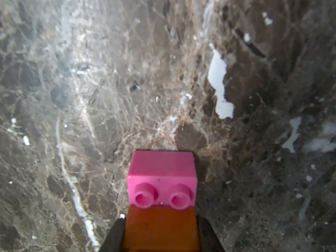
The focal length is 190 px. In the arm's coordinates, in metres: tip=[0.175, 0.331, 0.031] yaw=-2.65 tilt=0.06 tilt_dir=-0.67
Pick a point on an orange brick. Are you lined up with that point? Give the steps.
Orange brick: at (159, 226)
Going straight down, the gripper lands at: (159, 228)
Error right in the picture ≈ 0.001 m
Error up in the picture ≈ 0.013 m
Picture right, in the arm's axes = (cos(yaw), sin(yaw)) = (cos(-2.65), sin(-2.65)) = (-0.882, -0.472)
Picture up, in the arm's axes = (-sin(yaw), cos(yaw)) = (0.472, -0.882)
Move = error right × picture right + error up × picture up = 0.001 × (-0.882, -0.472) + 0.013 × (0.472, -0.882) = (0.005, -0.012) m
New position = tip + move = (0.175, 0.331) + (0.005, -0.012) = (0.180, 0.319) m
Distance to move = √(0.005² + (-0.012)²) = 0.013 m
Lined up (within 0.02 m)? 0.013 < 0.02, so yes
